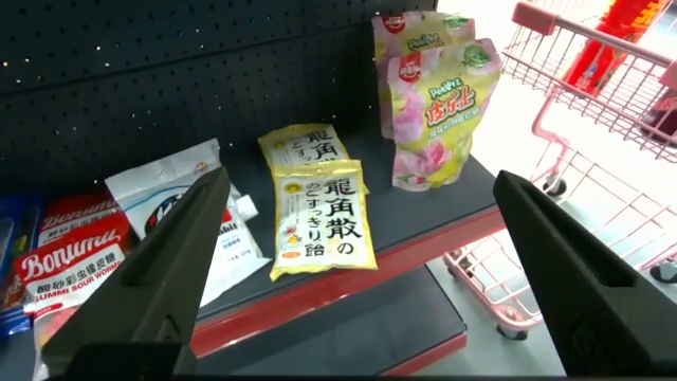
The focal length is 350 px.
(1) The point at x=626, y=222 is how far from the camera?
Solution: Approximately 120.3 cm.
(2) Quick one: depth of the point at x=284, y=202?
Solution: 48.7 cm or so.
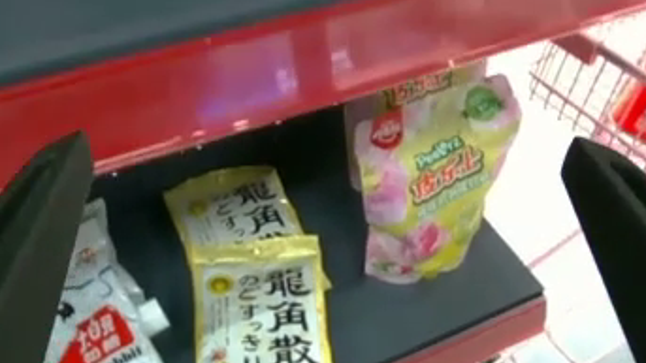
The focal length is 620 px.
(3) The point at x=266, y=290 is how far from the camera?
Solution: Approximately 61.1 cm.
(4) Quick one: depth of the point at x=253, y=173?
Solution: 72.4 cm or so.
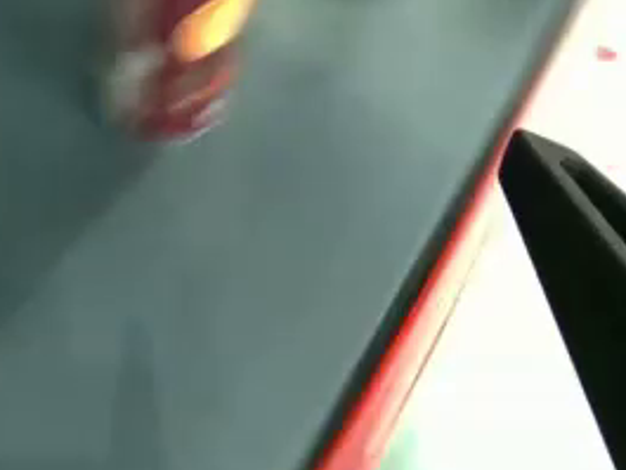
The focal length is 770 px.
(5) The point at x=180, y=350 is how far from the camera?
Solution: Approximately 33.7 cm.
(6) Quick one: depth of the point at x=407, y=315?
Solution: 37.3 cm or so.
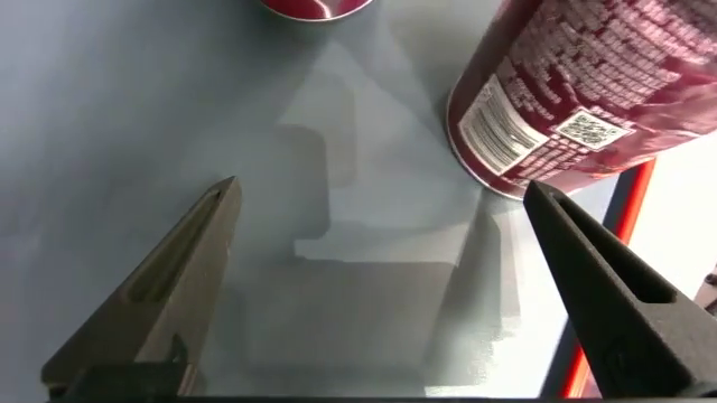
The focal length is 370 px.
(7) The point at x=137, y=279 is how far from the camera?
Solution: Approximately 8.3 cm.
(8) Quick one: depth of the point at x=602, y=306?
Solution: 8.8 cm or so.
